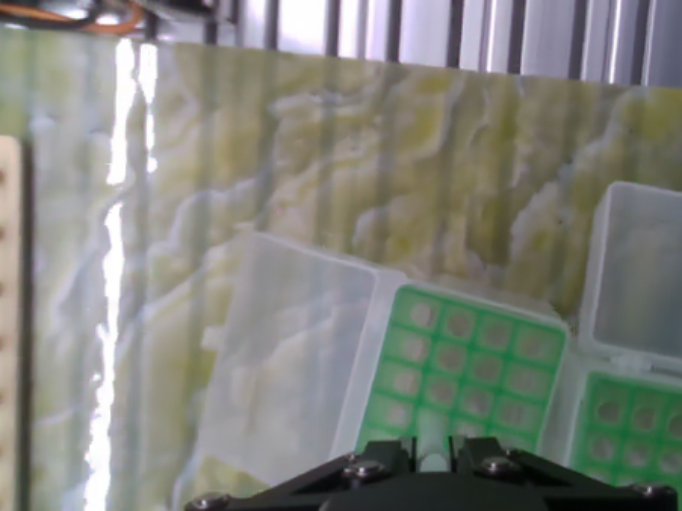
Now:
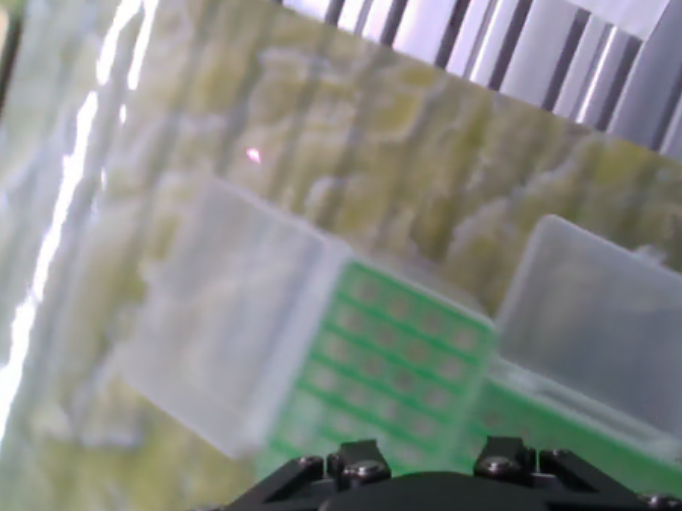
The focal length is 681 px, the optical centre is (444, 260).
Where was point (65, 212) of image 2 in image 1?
[120, 313]
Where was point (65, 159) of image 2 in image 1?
[105, 260]
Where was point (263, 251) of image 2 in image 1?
[324, 300]
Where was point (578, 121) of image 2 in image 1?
[610, 82]
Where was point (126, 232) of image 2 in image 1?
[184, 317]
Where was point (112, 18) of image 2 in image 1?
[114, 115]
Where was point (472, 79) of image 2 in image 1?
[489, 69]
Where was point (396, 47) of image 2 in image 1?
[404, 60]
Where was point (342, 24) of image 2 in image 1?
[343, 53]
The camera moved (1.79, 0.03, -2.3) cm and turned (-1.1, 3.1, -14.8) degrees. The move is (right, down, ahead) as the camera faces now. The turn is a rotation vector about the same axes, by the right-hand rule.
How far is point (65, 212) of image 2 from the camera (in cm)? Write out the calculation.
In image 1: (120, 313)
Lens distortion: small
With the camera's turn undone = (120, 313) rotated by (1.1, -3.1, 14.8) degrees = (73, 210)
Disparity in x = 73 - 65 = 8 px, too small to triangulate
Estimated depth ~ 47.3 cm
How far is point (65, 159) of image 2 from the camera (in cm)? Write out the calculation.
In image 1: (105, 260)
Lens distortion: small
With the camera's turn undone = (105, 260) rotated by (1.1, -3.1, 14.8) degrees = (71, 153)
Disparity in x = 71 - 65 = 6 px, too small to triangulate
Estimated depth ~ 47.0 cm
